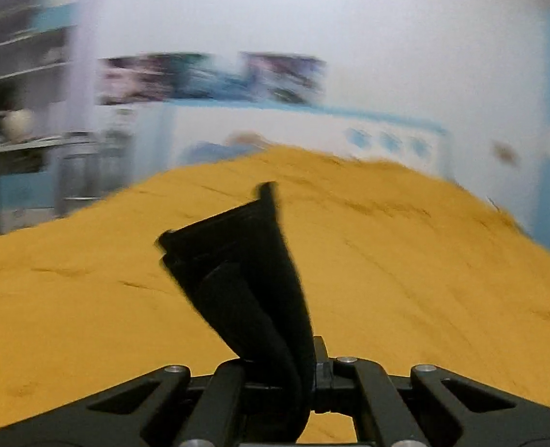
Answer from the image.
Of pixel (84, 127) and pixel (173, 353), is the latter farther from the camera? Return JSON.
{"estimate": false}
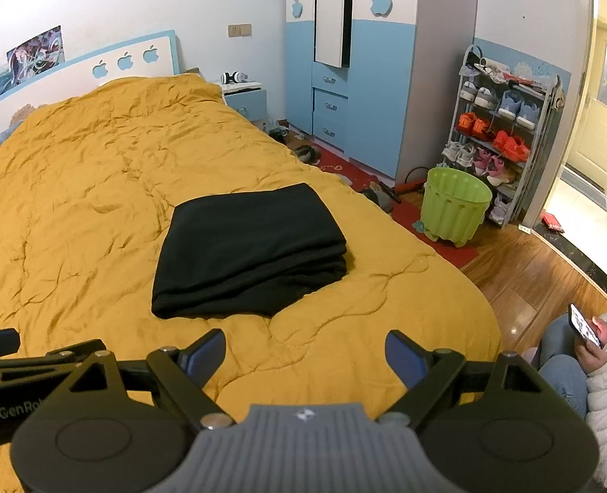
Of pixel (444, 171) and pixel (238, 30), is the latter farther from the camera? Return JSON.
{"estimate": true}
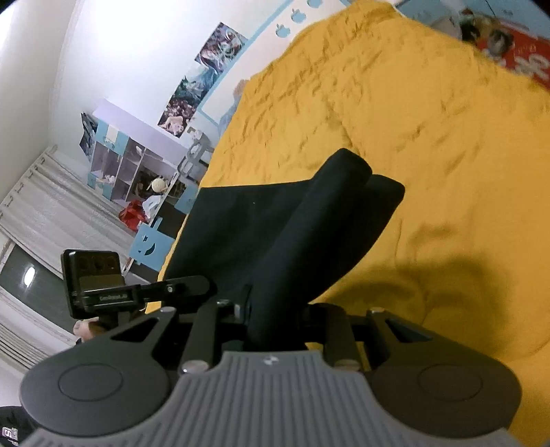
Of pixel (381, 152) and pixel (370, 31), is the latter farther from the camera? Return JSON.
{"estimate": true}
